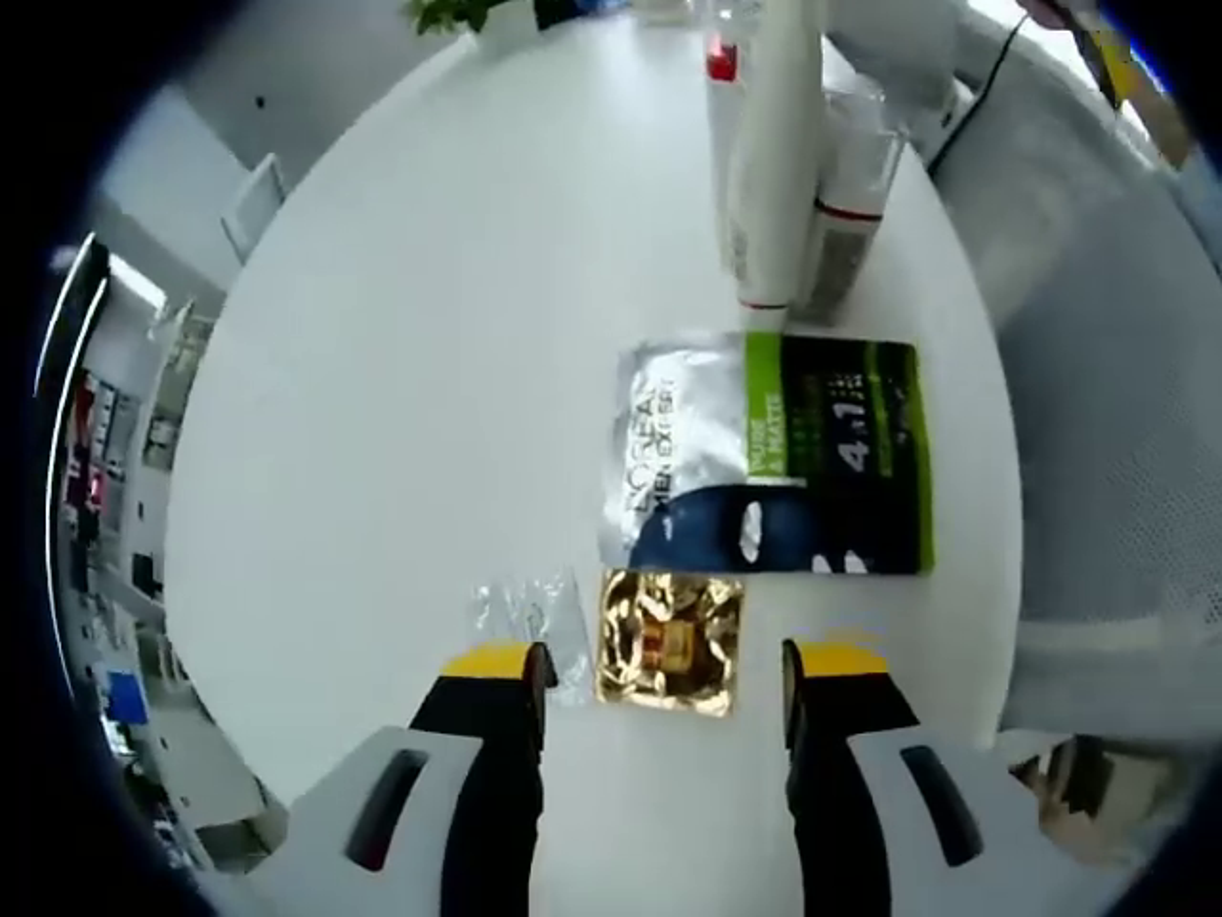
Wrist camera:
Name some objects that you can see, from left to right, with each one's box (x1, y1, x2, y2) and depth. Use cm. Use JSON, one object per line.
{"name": "clear plastic wrapper", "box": [470, 567, 592, 705], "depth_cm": 18.4}
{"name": "gold foil packet", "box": [596, 569, 745, 716], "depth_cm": 17.2}

